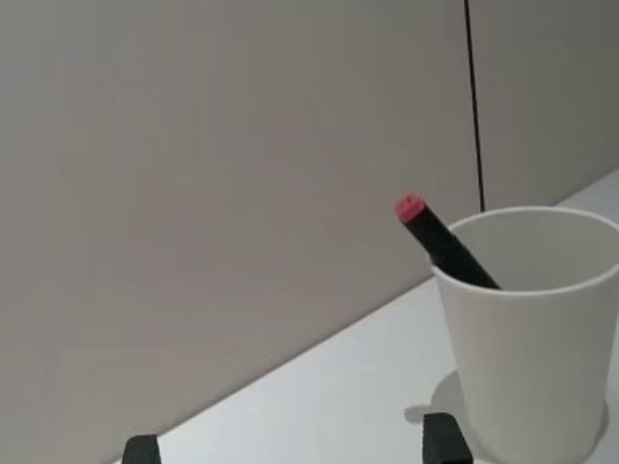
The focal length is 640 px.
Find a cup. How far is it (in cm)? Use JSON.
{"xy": [531, 340], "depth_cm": 27.0}
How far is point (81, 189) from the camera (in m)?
0.336
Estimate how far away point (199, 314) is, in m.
0.392
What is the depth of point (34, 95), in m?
0.314
